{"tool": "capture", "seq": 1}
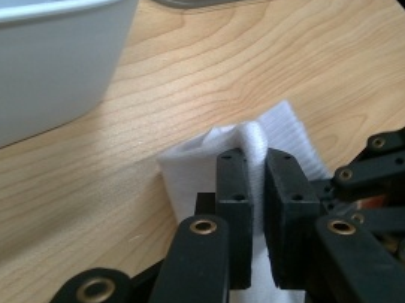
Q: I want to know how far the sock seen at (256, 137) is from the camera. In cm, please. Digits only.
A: 12.5
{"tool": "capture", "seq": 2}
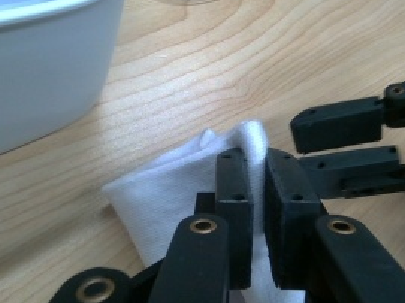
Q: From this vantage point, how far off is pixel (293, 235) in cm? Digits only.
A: 8.0
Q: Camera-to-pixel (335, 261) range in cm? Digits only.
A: 6.0
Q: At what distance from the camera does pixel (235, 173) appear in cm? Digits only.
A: 9.7
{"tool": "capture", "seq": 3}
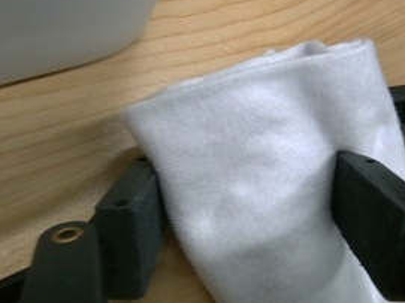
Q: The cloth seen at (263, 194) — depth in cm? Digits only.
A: 9.3
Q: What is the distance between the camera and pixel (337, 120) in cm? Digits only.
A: 9.8
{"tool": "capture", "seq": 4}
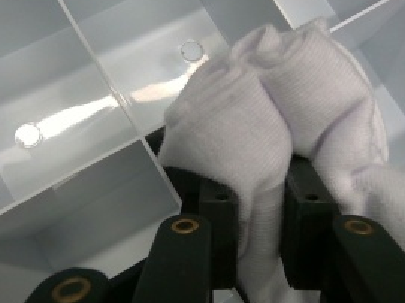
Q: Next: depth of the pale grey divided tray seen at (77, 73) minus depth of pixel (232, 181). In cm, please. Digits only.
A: 16.5
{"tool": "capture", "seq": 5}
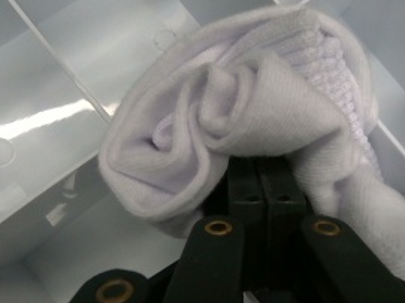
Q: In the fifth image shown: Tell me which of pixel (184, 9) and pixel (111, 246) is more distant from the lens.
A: pixel (184, 9)
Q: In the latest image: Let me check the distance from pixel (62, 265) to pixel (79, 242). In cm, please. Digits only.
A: 1.7
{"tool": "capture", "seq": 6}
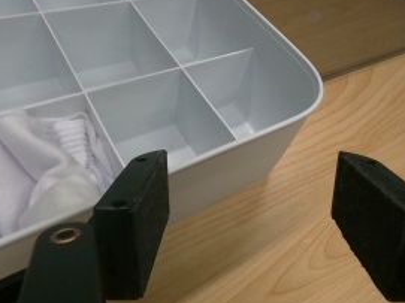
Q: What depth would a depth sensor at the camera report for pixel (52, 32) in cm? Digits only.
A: 27.3
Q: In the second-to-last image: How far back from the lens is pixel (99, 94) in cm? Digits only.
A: 23.6
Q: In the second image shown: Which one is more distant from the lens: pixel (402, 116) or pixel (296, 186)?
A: pixel (402, 116)
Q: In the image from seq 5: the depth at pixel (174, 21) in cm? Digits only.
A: 24.9
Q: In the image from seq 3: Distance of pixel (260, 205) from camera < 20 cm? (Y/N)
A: Y
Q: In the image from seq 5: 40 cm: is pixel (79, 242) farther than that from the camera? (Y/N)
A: N
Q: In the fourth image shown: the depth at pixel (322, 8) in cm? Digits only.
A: 28.1
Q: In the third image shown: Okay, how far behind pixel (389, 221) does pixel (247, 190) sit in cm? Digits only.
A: 2.2
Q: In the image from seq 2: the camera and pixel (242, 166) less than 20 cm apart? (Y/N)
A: Y
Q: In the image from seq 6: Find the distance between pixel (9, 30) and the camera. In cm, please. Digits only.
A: 27.3
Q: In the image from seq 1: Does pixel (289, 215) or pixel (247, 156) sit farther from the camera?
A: pixel (247, 156)
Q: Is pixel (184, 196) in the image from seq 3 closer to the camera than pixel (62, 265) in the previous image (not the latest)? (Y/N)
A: Y
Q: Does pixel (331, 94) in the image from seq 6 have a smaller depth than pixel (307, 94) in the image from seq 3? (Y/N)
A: N
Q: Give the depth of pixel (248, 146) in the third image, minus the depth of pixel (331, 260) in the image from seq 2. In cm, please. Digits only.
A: 3.1
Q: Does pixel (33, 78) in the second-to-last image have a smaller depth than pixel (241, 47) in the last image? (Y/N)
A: Y
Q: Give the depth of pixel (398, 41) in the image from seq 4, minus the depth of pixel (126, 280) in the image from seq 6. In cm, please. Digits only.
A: 16.6
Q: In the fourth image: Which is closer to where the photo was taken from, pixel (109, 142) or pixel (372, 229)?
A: pixel (372, 229)
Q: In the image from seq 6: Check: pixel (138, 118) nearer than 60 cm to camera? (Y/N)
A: Y
